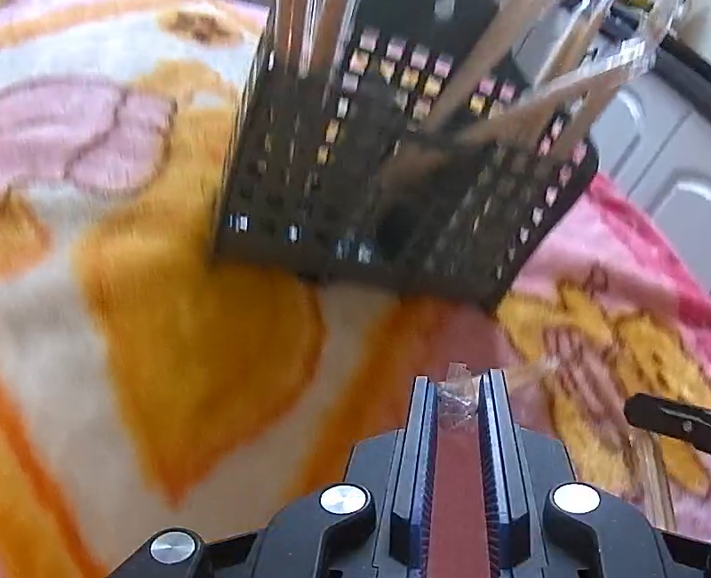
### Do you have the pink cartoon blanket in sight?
yes

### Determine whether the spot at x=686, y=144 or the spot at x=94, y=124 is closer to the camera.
spot at x=94, y=124

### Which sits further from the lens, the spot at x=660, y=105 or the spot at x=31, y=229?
spot at x=660, y=105

